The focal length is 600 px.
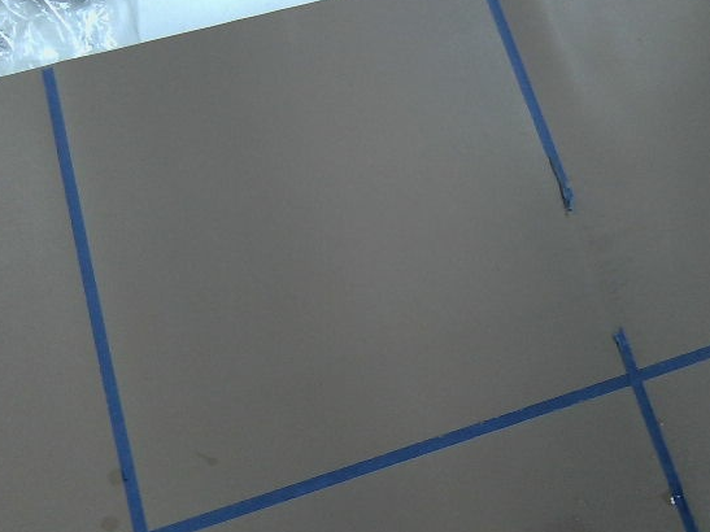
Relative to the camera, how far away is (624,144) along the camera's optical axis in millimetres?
527

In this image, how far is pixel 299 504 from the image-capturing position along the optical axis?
46.3 centimetres

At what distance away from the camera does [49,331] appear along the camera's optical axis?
1.586ft

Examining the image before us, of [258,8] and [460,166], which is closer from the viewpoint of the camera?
[460,166]

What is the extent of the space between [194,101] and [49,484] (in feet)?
1.06

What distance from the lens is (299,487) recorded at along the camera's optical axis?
0.47m

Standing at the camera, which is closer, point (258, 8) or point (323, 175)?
point (323, 175)

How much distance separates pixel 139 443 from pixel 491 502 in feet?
0.90

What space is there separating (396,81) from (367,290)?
0.19 meters

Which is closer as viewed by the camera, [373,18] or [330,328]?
[330,328]

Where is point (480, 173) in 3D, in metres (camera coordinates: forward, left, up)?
(0.519, -0.109, 0.081)

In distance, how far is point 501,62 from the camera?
0.54 metres

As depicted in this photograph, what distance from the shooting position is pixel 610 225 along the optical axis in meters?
0.51

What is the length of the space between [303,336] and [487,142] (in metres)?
0.23

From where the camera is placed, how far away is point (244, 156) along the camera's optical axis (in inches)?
20.30

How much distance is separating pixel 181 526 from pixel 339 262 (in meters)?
0.23

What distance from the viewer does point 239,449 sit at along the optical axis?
1.541ft

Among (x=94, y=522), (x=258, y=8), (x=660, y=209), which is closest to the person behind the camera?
(x=94, y=522)

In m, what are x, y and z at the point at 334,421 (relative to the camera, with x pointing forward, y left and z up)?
(0.475, 0.016, -0.121)

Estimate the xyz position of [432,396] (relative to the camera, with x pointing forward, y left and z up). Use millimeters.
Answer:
(481, -62, -104)

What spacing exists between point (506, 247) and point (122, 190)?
0.32m

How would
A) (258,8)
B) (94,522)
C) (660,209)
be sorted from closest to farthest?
(94,522) < (660,209) < (258,8)

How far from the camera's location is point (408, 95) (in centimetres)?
53.1
